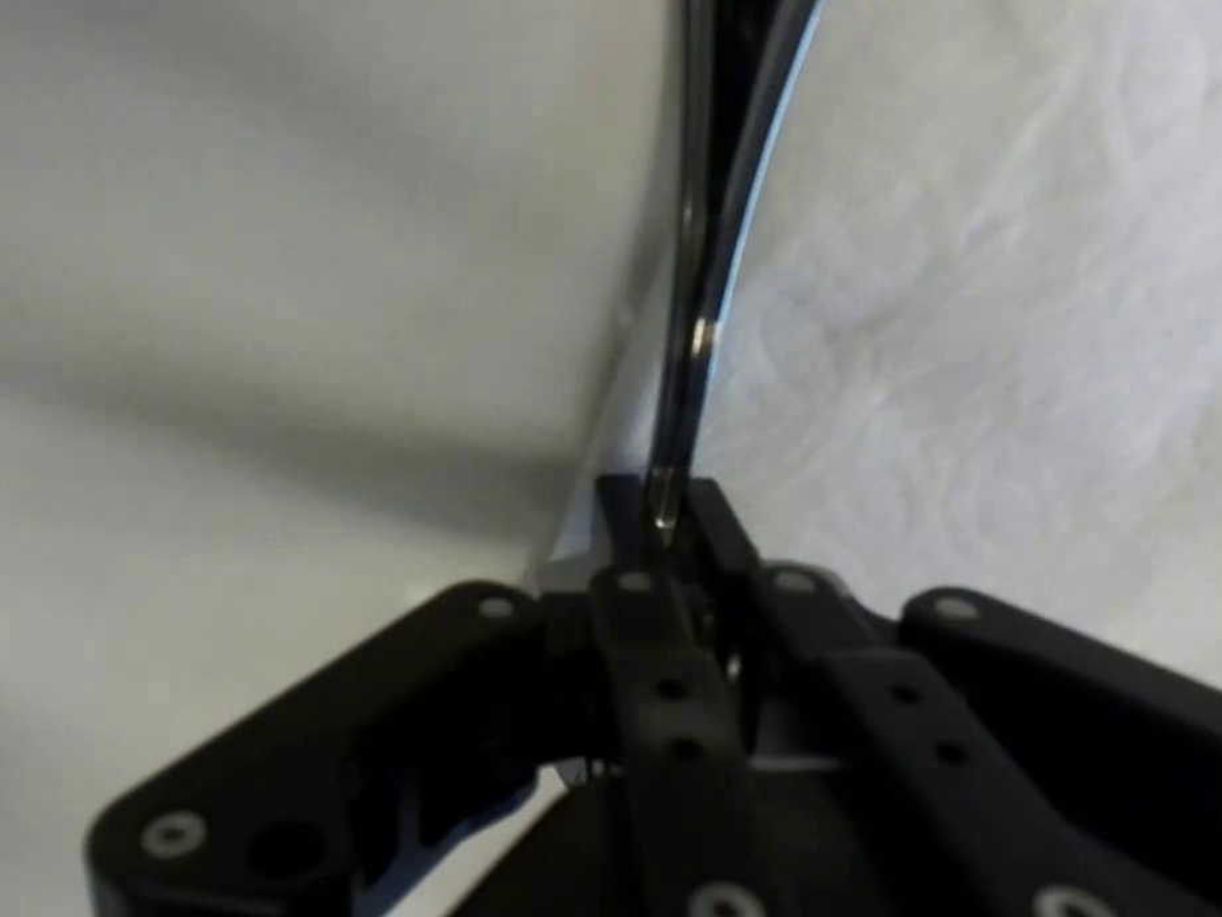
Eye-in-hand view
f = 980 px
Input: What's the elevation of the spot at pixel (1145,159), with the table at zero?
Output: roughly 0.0 cm
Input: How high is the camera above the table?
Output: roughly 13.4 cm
